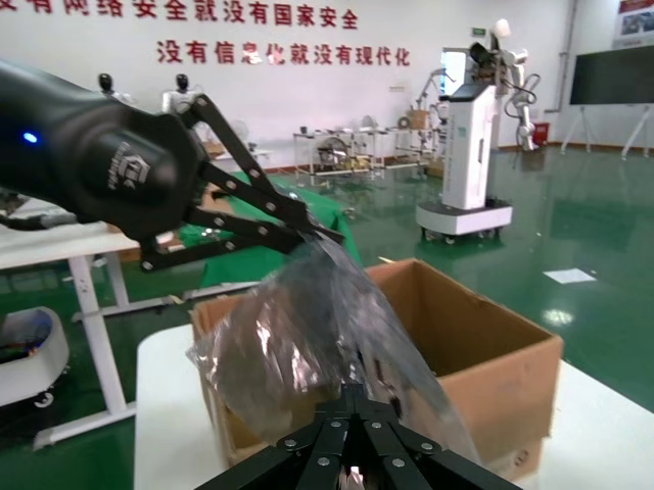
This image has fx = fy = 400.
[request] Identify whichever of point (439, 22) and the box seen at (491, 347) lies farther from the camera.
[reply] point (439, 22)
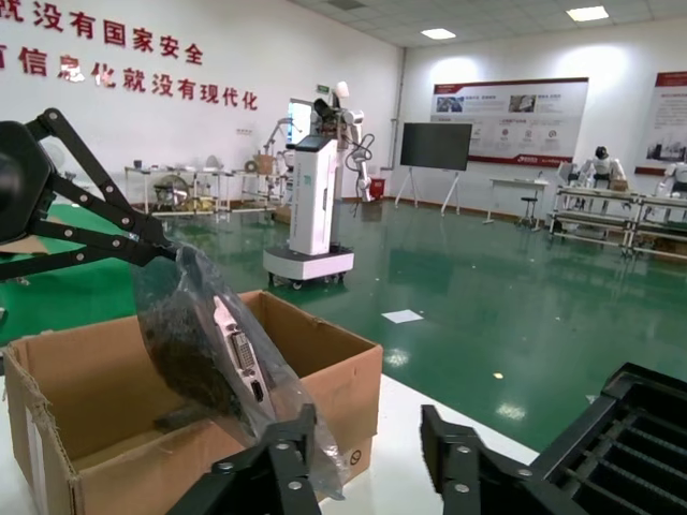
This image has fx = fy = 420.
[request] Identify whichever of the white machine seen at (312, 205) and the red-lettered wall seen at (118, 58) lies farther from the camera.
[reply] the red-lettered wall
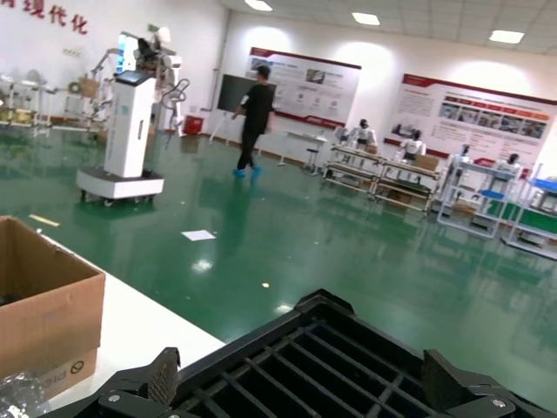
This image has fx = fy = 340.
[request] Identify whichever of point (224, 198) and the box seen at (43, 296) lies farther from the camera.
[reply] point (224, 198)
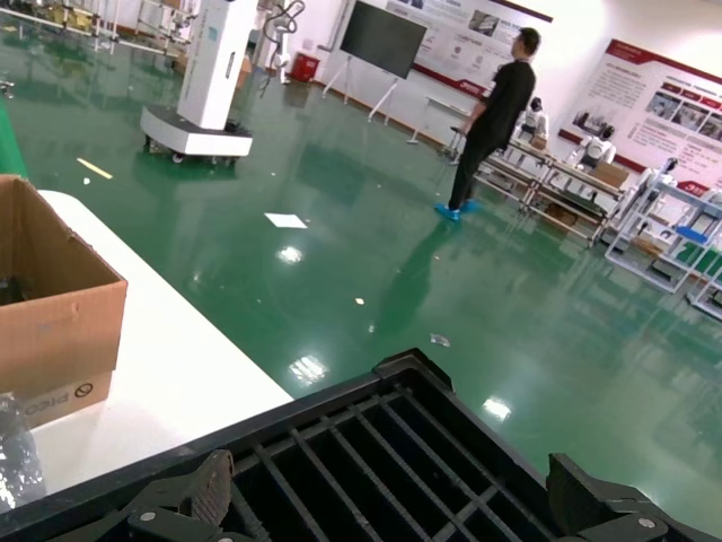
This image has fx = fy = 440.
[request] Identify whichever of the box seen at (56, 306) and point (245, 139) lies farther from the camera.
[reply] point (245, 139)
